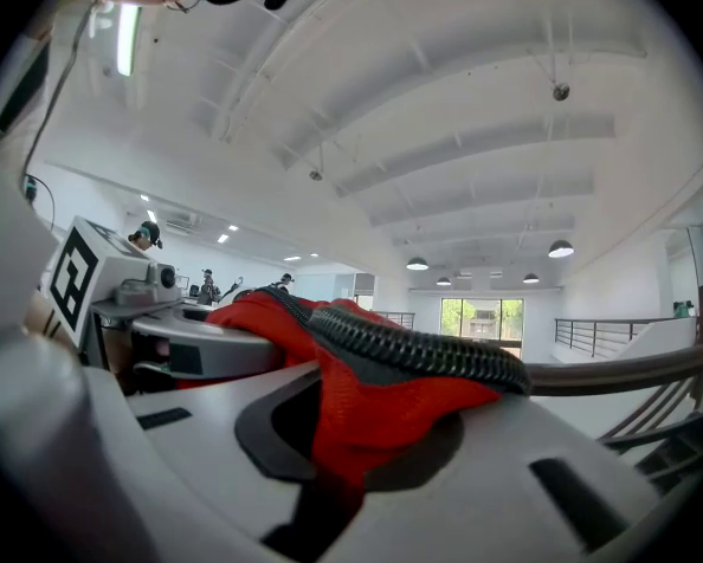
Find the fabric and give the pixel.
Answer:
(381,415)

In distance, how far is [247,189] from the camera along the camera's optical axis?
8.930 ft

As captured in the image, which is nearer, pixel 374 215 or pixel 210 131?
pixel 210 131

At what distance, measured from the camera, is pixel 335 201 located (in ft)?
13.498

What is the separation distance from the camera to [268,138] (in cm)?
230.5

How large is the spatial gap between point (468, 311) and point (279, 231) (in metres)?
7.130

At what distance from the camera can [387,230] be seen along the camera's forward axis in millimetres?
5276

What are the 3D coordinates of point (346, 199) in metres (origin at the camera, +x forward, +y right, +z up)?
(4.247, -0.137, 2.074)

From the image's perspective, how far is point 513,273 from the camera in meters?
4.715

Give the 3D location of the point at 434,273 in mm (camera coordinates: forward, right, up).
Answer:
(6725, 3316, 285)

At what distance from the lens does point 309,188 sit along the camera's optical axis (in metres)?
3.559

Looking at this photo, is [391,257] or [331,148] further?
[391,257]

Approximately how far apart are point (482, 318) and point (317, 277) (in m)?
6.893

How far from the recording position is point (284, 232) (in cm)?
344.6

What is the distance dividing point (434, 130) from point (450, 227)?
9.530 ft

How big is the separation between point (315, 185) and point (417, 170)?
216.6 cm

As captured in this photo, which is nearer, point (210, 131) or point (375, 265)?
point (210, 131)

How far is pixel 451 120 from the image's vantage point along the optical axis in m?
1.769
